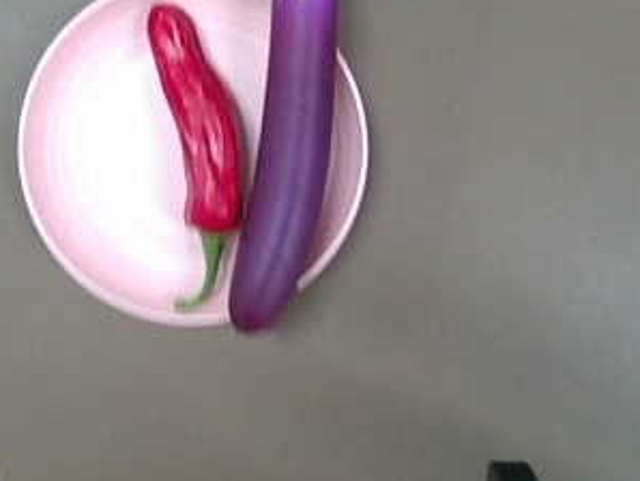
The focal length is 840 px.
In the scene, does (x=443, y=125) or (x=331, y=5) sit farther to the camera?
(x=443, y=125)

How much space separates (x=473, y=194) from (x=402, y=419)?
0.143m

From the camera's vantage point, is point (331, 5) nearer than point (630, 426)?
Yes

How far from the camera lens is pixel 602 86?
1.652 ft

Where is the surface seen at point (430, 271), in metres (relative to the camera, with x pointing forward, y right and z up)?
(0.506, 0.066, -0.018)

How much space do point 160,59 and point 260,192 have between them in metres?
0.095

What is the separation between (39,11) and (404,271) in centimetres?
26.6

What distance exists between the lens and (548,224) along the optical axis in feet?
1.667

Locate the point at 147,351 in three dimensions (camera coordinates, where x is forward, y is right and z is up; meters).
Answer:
(0.499, -0.104, -0.066)

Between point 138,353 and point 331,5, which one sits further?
point 138,353

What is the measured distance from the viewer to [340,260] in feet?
1.648

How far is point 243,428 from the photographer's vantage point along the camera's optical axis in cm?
50.7

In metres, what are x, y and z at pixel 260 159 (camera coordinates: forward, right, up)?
(0.445, -0.032, 0.043)

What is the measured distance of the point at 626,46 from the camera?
0.503 meters

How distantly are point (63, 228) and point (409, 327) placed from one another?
0.213 metres

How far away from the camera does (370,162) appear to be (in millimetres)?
498

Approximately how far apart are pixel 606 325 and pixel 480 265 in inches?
3.42

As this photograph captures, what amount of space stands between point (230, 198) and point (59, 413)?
0.171 meters

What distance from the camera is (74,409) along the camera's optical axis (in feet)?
1.638

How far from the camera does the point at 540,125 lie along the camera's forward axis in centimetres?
50.3

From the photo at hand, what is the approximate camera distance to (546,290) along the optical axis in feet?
1.678
